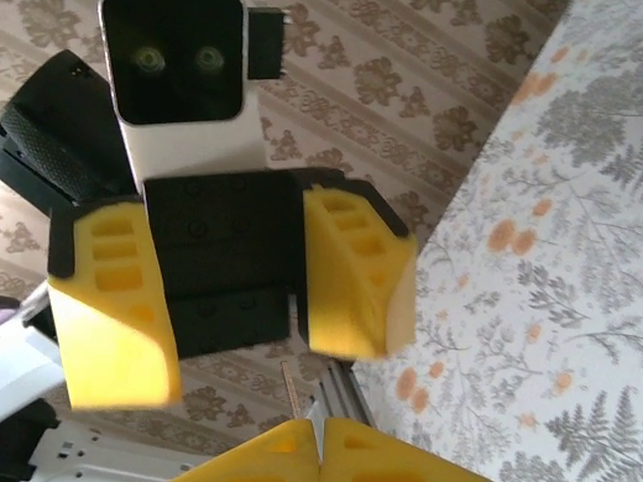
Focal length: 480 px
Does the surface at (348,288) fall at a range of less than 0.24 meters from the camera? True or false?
true
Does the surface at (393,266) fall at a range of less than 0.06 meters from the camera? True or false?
false
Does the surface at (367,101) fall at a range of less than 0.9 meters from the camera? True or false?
true
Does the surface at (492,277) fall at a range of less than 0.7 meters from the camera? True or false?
true
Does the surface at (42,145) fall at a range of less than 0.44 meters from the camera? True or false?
true
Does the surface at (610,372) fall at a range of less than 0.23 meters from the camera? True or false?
false
